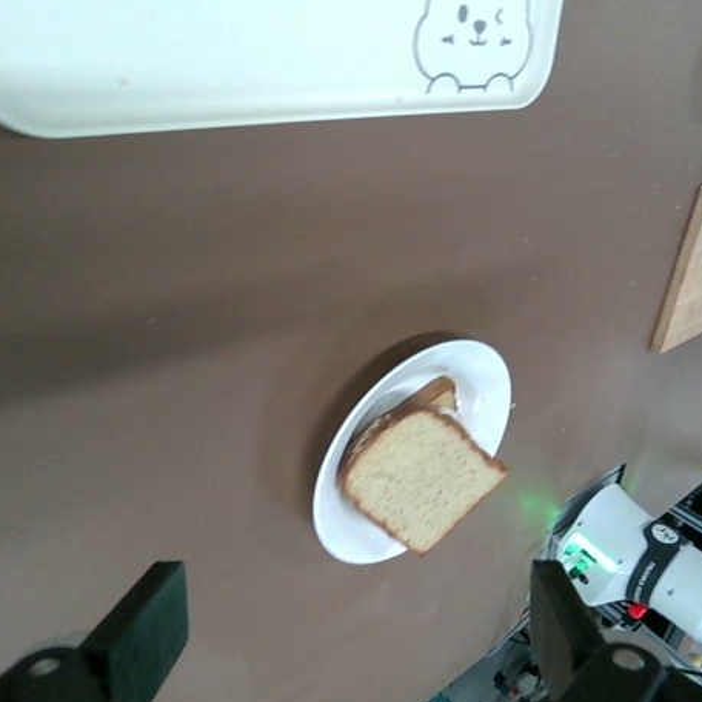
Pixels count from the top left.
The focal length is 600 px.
Considering only the image's vertical axis, to reach the white plate at (350, 534), which way does the cream bear tray at (56, 53) need to move? down
Which sideways move, left or right, lines the gripper up with the cream bear tray at (56, 53)? left
Left or right: which way does the white plate at (350, 534) travel to reach the cream bear tray at (56, 53) in this shot? left
When the cream bear tray at (56, 53) is moved over to the white plate at (350, 534), does it end up farther from the camera or closer to it? farther
